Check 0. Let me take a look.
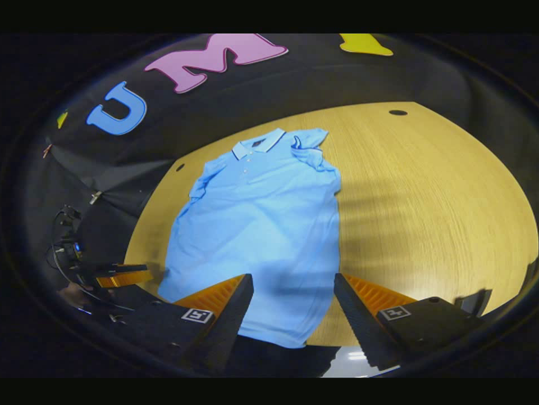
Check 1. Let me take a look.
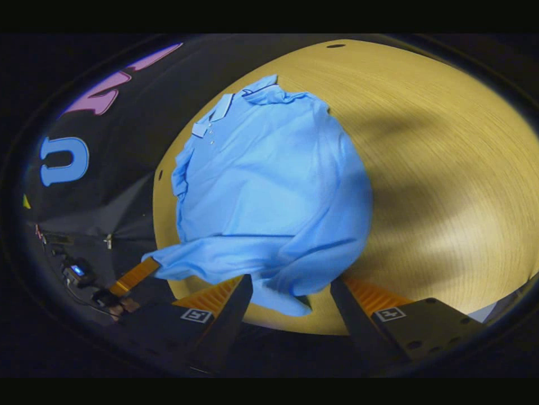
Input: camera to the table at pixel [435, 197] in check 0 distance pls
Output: about 20.3 centimeters
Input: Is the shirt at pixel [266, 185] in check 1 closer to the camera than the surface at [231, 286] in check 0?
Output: nope
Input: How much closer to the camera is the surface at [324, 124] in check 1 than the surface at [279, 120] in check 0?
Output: 45.5 centimeters
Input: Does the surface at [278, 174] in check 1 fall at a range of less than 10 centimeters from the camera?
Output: nope
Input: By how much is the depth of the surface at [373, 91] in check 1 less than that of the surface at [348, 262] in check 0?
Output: 7.1 centimeters
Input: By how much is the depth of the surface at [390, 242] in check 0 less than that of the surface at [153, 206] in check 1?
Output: 52.9 centimeters
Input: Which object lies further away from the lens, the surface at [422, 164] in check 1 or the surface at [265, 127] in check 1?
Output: the surface at [265, 127] in check 1
